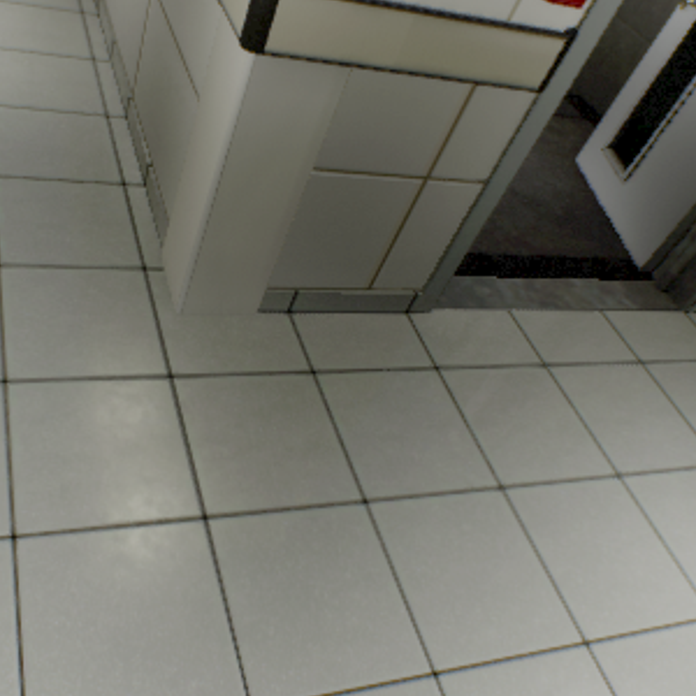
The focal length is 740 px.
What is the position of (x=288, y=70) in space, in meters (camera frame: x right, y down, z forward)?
(-0.17, -0.73, 1.94)

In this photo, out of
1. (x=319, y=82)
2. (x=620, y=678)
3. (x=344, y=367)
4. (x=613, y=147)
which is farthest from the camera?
(x=613, y=147)

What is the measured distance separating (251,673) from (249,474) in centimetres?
56

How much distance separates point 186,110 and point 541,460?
5.55ft

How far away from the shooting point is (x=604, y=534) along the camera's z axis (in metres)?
2.53

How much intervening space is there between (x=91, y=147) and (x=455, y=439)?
1.86m

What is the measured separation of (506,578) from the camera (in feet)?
7.42

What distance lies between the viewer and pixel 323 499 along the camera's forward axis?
7.22 feet

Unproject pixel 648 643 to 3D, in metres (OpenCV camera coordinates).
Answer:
(0.83, 0.84, 2.30)

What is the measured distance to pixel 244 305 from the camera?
8.44 ft

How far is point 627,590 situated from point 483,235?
171 centimetres

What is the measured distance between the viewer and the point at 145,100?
2939 mm

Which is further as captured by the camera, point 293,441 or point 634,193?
point 634,193

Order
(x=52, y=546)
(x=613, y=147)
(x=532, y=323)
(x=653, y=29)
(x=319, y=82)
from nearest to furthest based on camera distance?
(x=52, y=546)
(x=319, y=82)
(x=532, y=323)
(x=613, y=147)
(x=653, y=29)

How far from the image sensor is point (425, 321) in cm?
296

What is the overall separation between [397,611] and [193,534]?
584 mm

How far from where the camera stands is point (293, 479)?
221 cm

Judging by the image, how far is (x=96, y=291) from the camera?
2423mm

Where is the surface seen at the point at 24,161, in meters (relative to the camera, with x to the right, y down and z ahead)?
(-1.28, -0.74, 2.74)

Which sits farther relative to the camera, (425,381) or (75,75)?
(75,75)

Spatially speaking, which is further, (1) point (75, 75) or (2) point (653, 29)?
(2) point (653, 29)

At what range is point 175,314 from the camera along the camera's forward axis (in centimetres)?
249

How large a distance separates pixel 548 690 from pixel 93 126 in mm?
2653
